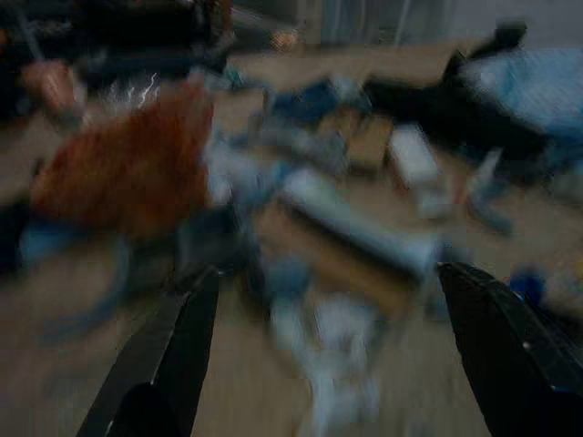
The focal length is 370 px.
Comparing the surface at [560, 114] with the surface at [326, 280], the nearer to the camera is the surface at [326, 280].
Comparing how far the surface at [517, 360] and the surface at [567, 167] are from the camera, the nearer is the surface at [517, 360].
The picture puts the surface at [247, 132] at a depth of 43.1 centimeters.
